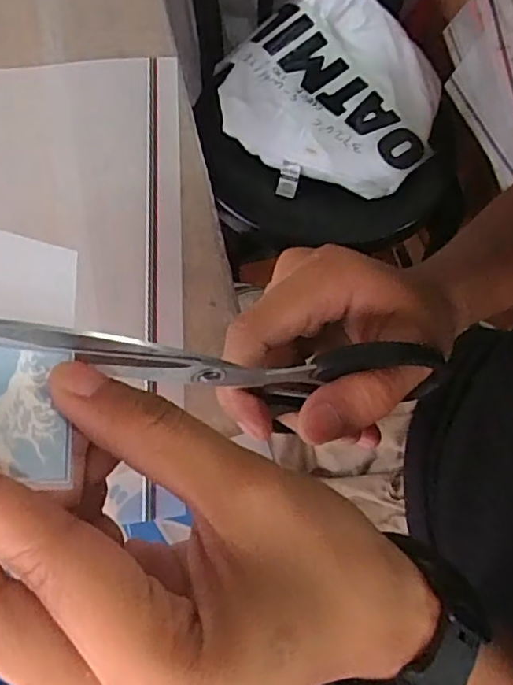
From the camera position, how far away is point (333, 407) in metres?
0.20

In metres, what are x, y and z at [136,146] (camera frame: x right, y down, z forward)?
(-0.075, -0.122, 0.366)

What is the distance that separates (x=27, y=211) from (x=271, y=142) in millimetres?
526

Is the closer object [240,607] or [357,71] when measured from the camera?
[240,607]

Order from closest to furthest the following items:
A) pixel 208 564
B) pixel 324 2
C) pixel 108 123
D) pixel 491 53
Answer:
pixel 208 564, pixel 108 123, pixel 491 53, pixel 324 2

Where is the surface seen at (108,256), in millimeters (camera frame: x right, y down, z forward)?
(-84, -49, 332)

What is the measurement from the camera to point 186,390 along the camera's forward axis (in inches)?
11.83

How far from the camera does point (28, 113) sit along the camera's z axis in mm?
371

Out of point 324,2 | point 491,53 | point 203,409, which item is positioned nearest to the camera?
point 203,409

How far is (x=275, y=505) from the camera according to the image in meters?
0.15

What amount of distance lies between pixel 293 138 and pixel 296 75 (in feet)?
0.32

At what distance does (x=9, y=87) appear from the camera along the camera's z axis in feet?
1.26

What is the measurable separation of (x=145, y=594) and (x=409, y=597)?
0.286ft

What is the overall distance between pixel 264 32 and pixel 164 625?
86.8 centimetres

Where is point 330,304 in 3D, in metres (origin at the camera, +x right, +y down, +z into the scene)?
(0.028, -0.015, 0.223)

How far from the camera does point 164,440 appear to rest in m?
0.15

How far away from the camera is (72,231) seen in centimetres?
33.4

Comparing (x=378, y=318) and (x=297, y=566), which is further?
(x=378, y=318)

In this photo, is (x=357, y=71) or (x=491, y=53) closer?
(x=491, y=53)

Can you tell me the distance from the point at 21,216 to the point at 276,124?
1.756 feet

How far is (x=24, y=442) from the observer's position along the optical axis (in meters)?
0.15

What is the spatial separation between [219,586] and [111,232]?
0.24m

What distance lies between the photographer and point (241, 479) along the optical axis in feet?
0.49
